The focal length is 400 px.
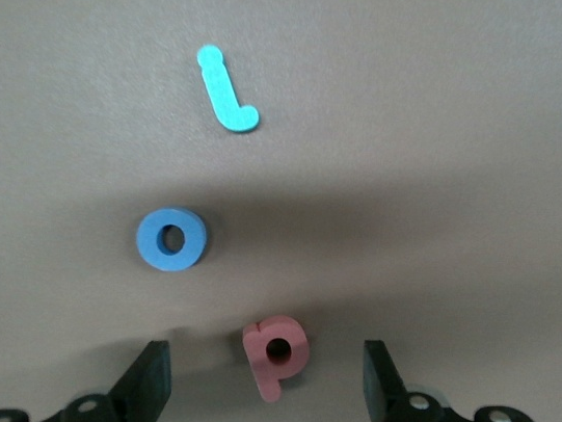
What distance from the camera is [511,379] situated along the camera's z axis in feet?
0.59

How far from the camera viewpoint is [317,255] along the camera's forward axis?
166 mm

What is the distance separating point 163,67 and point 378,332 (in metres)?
0.14

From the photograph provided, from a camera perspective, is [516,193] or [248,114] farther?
[516,193]

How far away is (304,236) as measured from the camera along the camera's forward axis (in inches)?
6.48

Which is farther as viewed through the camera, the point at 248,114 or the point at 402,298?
the point at 402,298

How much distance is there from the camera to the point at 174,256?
0.15 meters

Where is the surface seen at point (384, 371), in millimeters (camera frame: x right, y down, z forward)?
(33, 51, 128)

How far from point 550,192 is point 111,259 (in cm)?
18.5

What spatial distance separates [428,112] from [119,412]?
5.95 inches

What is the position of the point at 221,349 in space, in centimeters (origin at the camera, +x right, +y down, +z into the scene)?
(-2.4, 5.7, 16.8)

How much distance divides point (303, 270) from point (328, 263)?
0.01 m

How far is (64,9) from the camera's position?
0.14 meters

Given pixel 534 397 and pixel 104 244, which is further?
pixel 534 397

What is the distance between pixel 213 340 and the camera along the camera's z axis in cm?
16.7

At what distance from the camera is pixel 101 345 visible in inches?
6.44

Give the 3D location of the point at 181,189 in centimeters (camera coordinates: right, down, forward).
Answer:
(-3.9, -0.8, 15.8)

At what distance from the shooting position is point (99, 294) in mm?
161

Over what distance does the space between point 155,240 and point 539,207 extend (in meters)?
0.16

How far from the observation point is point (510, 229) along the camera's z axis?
0.17m

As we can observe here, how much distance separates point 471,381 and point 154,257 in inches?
5.86
